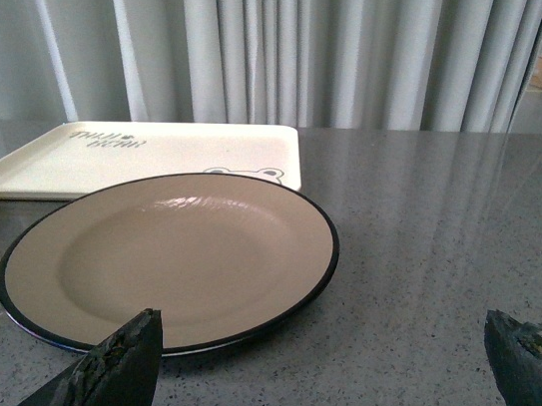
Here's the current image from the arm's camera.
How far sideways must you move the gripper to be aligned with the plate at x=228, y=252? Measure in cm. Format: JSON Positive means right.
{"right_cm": -5.4}
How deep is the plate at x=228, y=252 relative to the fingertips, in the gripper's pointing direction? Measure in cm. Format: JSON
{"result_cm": 19.8}
